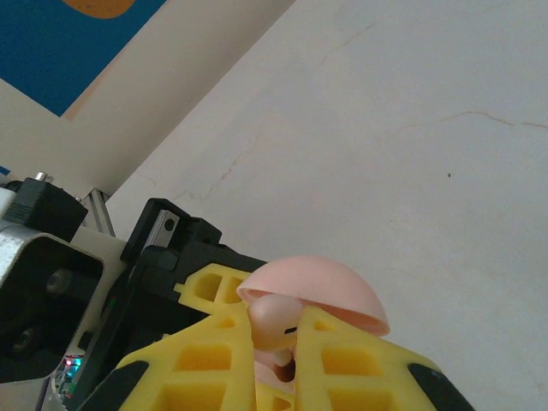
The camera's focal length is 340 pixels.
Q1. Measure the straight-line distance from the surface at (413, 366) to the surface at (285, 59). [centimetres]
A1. Approximately 51.9 centimetres.

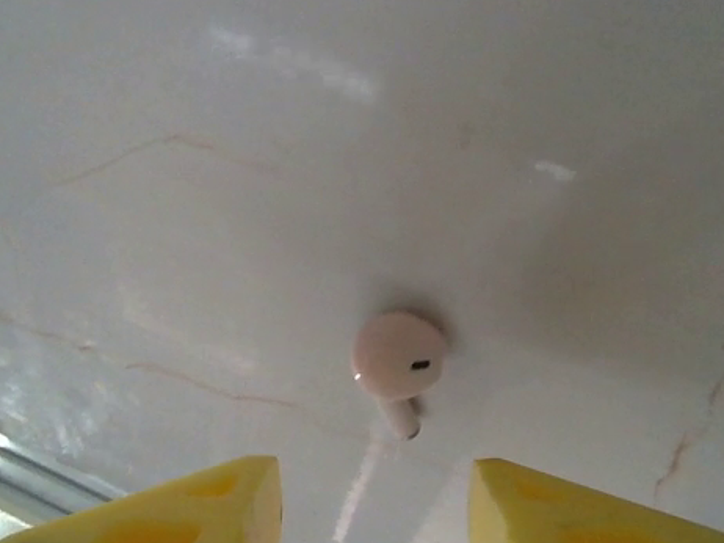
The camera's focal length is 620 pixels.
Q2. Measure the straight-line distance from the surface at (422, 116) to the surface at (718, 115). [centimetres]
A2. Approximately 3.7 centimetres.

